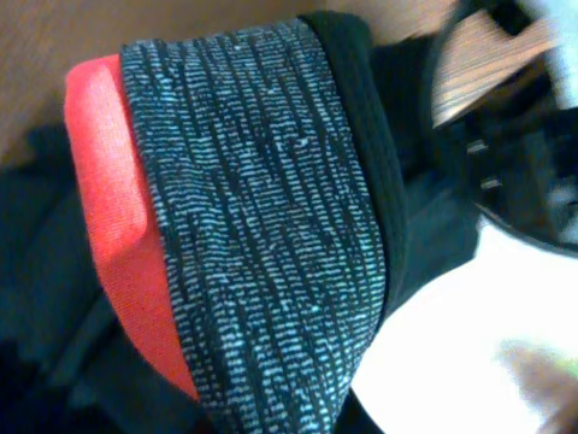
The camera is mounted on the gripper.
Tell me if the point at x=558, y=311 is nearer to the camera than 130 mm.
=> no
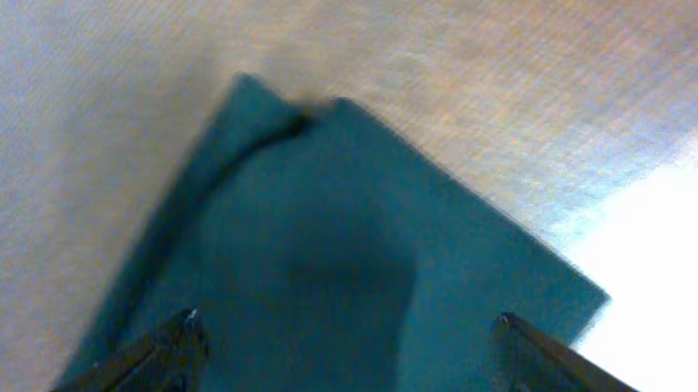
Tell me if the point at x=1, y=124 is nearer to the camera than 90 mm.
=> no
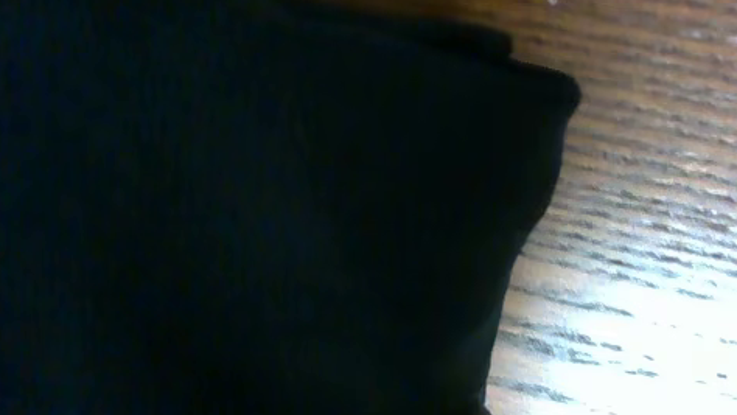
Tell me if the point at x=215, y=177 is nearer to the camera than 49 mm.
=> no
